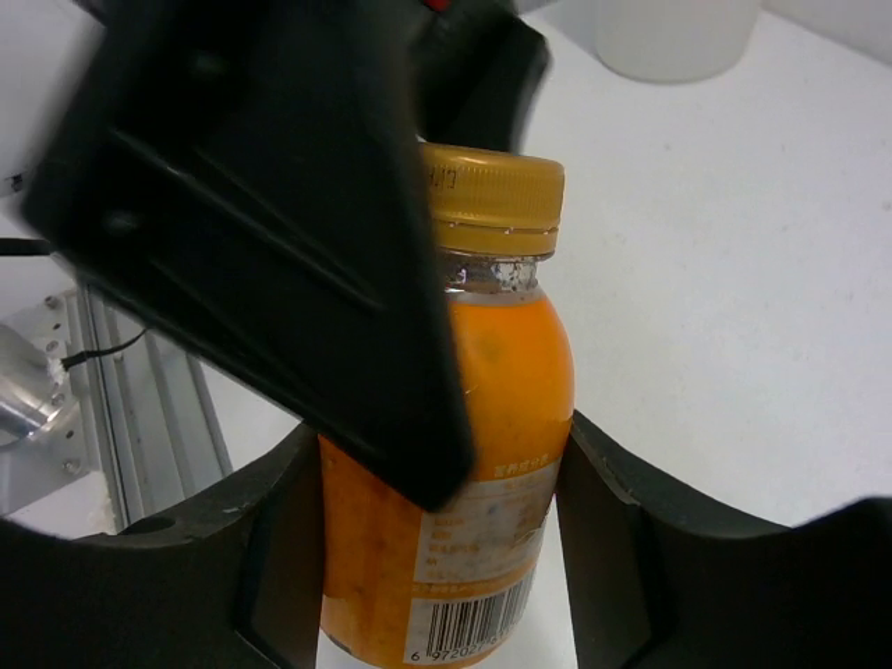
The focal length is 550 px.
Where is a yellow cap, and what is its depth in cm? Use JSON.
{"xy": [496, 201], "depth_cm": 10.4}
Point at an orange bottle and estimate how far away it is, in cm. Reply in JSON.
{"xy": [425, 588], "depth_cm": 11.6}
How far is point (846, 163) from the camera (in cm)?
47.7
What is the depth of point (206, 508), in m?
0.084
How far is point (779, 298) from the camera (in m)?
0.403
